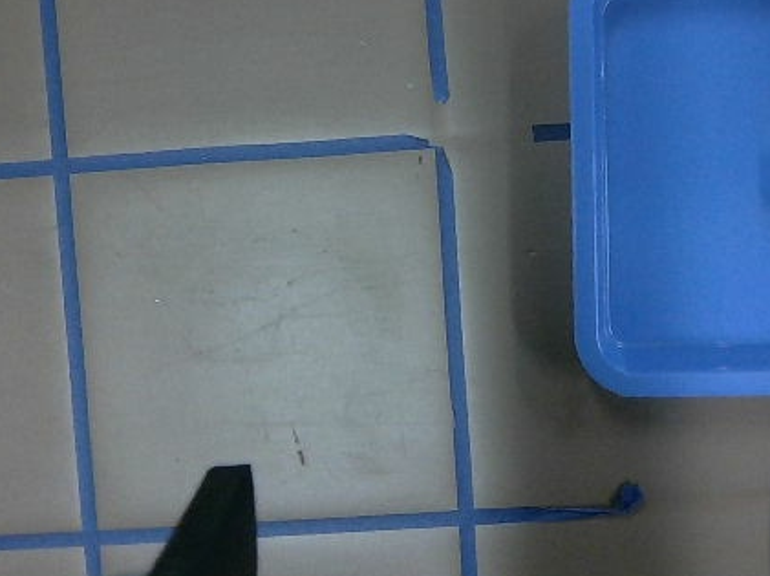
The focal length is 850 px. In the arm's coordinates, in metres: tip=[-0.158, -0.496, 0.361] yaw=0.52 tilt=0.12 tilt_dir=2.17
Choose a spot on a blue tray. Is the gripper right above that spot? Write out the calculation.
Blue tray: pixel (730, 63)
Going straight down, the gripper lands at: (484, 261)
Gap right in the image ~ 0.155 m
Gap up in the image ~ 0.119 m
Image right, in the arm's axes = (cos(yaw), sin(yaw)) = (cos(0.52), sin(0.52)) = (0.868, 0.497)
Image up, in the arm's axes = (-sin(yaw), cos(yaw)) = (-0.497, 0.868)
Move = gap right * image right + gap up * image up = 0.155 * (0.868, 0.497) + 0.119 * (-0.497, 0.868) = (0.075, 0.180) m
Goal = tip + move = (-0.158, -0.496) + (0.075, 0.180) = (-0.083, -0.316) m
Length of the move = sqrt(0.075**2 + 0.180**2) = 0.195 m
Lined up (within 0.02 m)? 0.195 >= 0.02, so no
